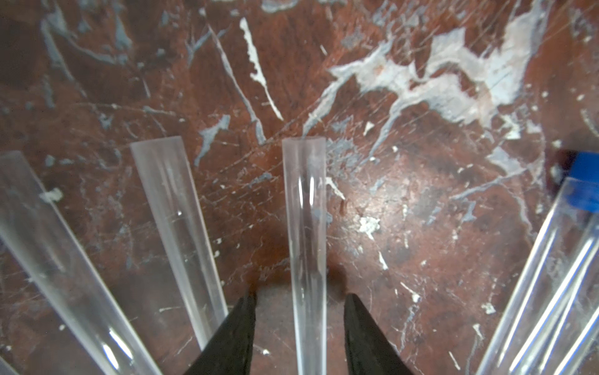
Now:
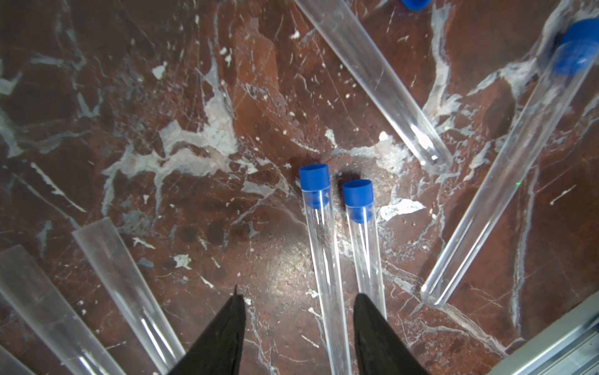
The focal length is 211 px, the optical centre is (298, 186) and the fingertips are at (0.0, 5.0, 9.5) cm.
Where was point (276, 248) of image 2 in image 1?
[483, 244]
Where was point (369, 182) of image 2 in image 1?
out of view
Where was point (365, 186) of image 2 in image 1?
out of view
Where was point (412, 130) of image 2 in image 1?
out of view
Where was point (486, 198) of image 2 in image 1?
out of view
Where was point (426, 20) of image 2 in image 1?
out of view
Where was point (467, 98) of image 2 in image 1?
out of view
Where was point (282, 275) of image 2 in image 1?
[469, 278]
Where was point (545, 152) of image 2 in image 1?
out of view
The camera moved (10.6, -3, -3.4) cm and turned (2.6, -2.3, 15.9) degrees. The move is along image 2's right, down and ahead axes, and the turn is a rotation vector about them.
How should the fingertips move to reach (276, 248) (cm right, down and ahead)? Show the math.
Match in image 1: (483, 244)
Lens distortion: small
Without the rotation = (483, 244) rotated by (-2.6, 2.3, -15.9) degrees = (511, 200)
Parallax in x = 511 - 276 = 235 px
Pixels from centre = 511 - 298 = 213 px
Depth = (focal length × move right - pixels from centre × move ahead) / parallax = (211 × 10.6 - 213 × (-3.4)) / 235 = (2236.6 - (-724.2)) / 235 = 2960.8 / 235 = 12.6 cm
Right of the camera ≈ -1.3 cm
Down from the camera ≈ 3.4 cm
From the fingertips = (right, down, depth) - fingertips = (-1.3, 3.4, 12.6) - (0.0, 5.0, 9.5) = (-1.3, -1.6, 3.1) cm
Between the fingers? no
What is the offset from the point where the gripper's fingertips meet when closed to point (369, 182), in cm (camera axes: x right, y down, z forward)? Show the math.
Match in image 1: out of view, so can't triangulate
Depth ≈ 11.1 cm
Right of the camera = (x - centre x) × depth / focal length = (369 - 298) × 11.1 / 211 = 3.7 cm
Down from the camera = (y - centre y) × depth / focal length = (182 - 186) × 11.1 / 211 = -0.2 cm
From the fingertips = (right, down, depth) - fingertips = (3.7, -0.2, 11.1) - (0.0, 5.0, 9.5) = (3.7, -5.2, 1.6) cm
Between the fingers? no
